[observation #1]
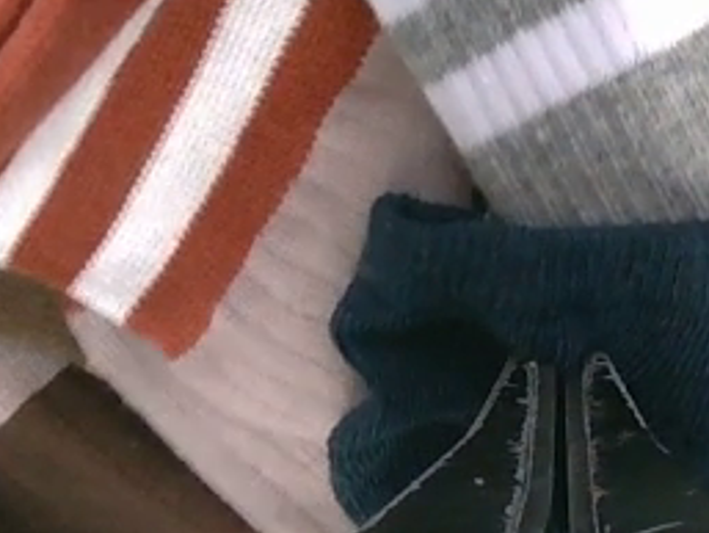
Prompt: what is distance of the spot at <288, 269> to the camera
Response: 15.4cm

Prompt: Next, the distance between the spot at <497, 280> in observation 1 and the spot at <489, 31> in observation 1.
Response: 3.1cm

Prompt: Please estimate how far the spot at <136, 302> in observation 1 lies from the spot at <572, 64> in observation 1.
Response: 7.2cm

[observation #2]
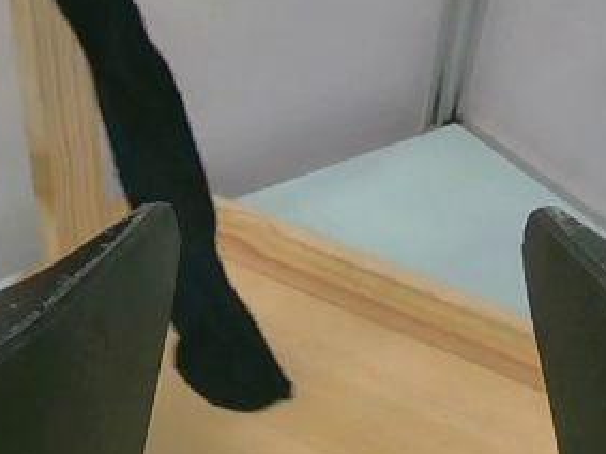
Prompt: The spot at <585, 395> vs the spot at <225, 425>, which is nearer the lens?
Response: The spot at <585, 395>

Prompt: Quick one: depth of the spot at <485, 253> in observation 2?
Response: 72.5cm

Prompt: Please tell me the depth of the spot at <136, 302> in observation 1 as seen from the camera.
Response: 16.3cm

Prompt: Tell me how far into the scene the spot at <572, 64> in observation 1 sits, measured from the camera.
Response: 13.1cm

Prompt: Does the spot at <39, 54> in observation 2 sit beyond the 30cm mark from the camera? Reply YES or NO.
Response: YES

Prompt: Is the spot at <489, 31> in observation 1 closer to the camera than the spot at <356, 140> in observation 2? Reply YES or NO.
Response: YES

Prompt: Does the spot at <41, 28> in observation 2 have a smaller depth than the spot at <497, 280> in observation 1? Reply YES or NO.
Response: NO

